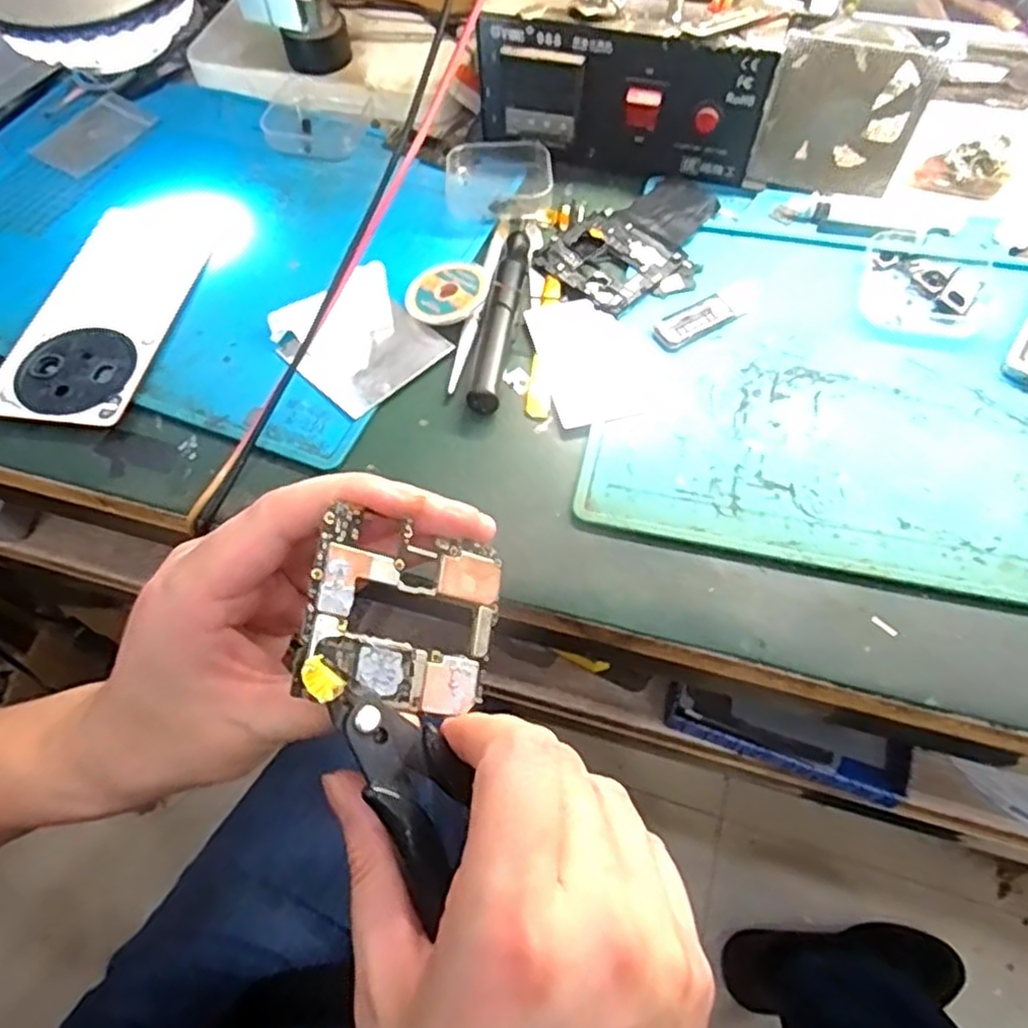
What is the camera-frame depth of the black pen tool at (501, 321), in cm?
38.2
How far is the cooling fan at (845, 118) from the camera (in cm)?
39.6
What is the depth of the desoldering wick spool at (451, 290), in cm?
39.1
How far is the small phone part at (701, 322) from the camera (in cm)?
38.1
